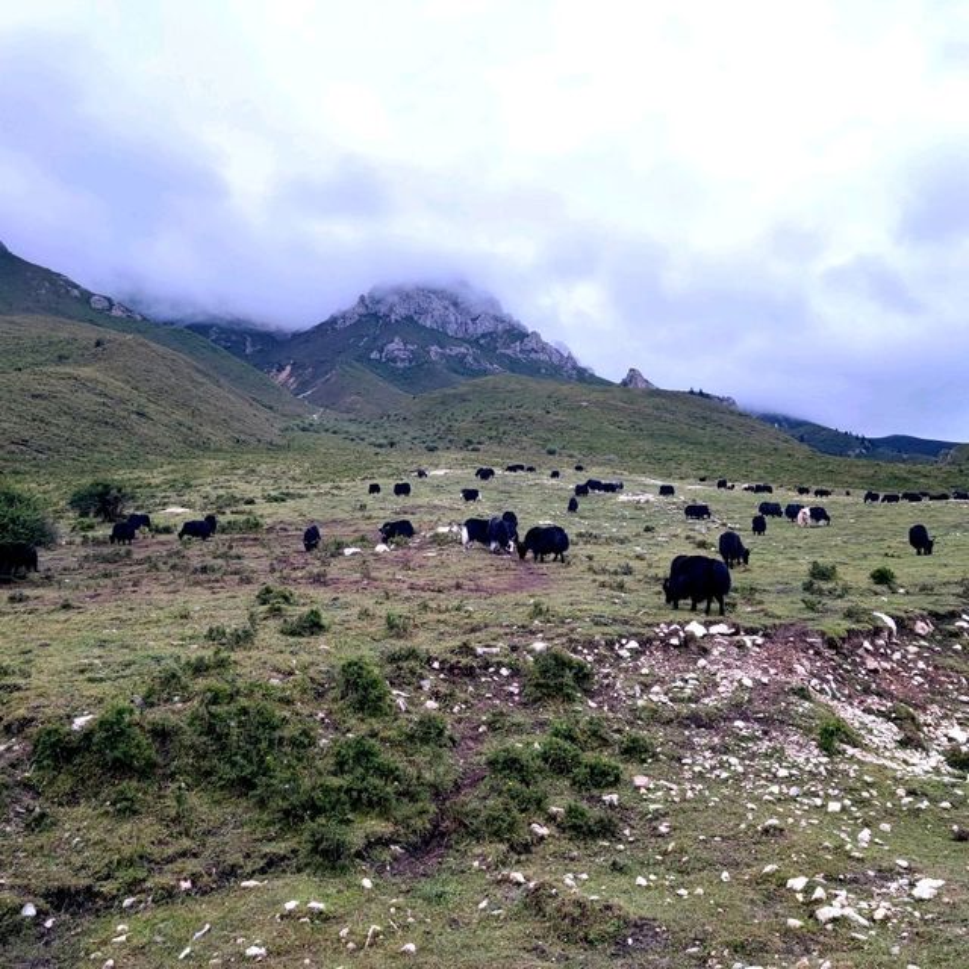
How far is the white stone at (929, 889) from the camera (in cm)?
804.7
